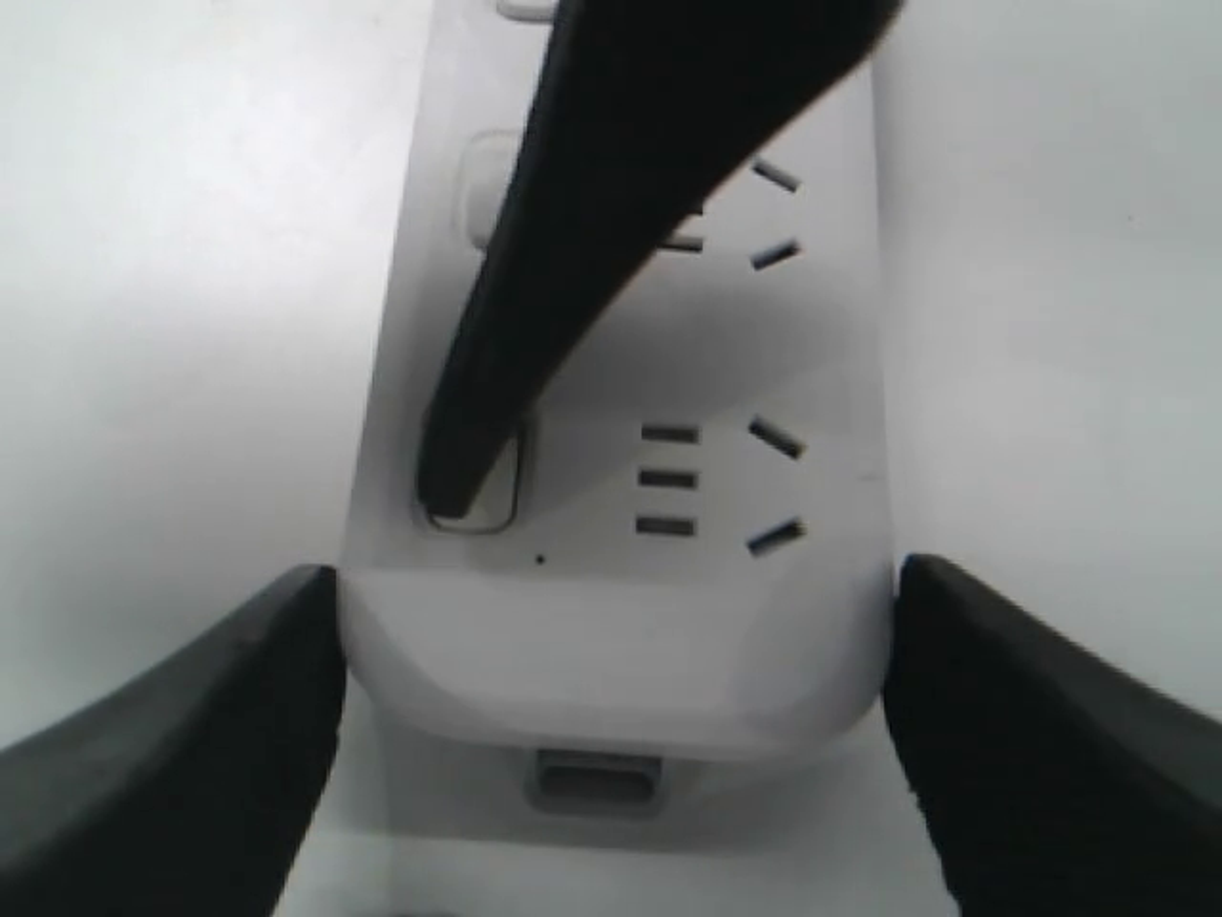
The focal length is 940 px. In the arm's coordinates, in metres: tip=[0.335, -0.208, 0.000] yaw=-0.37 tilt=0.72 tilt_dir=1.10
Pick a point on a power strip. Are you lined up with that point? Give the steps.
Power strip: at (663, 583)
Going straight down, the gripper lands at: (620, 667)
Error right in the image ≈ 0.004 m
Error up in the image ≈ 0.007 m
Image right, in the arm's axes = (cos(yaw), sin(yaw)) = (cos(-0.37), sin(-0.37)) = (0.932, -0.362)
Image up, in the arm's axes = (-sin(yaw), cos(yaw)) = (0.362, 0.932)
Move = error right × image right + error up × image up = 0.004 × (0.932, -0.362) + 0.007 × (0.362, 0.932) = (0.006, 0.005) m
Target = tip + move = (0.335, -0.208) + (0.006, 0.005) = (0.341, -0.203) m
Length of the move = √(0.006² + 0.005²) = 0.008 m
Lined up (within 0.02 m)? 0.008 < 0.02, so yes
